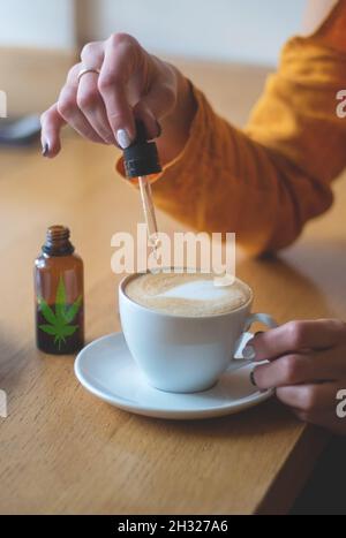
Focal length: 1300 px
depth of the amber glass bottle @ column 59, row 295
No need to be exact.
98 centimetres
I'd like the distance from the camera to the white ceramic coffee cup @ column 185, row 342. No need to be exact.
88 centimetres
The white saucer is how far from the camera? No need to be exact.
89 centimetres
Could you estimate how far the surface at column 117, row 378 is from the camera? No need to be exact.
93 centimetres
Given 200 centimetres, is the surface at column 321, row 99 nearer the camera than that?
Yep
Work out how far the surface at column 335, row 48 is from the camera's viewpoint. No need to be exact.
127 centimetres
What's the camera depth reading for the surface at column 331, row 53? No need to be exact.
127 centimetres
